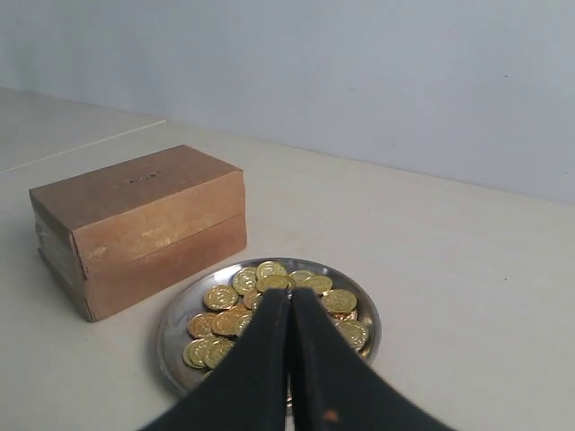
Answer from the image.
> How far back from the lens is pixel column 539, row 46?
53.8 cm
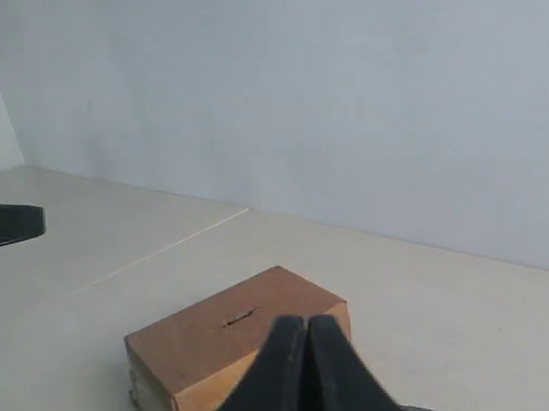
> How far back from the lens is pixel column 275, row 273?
62.7 cm
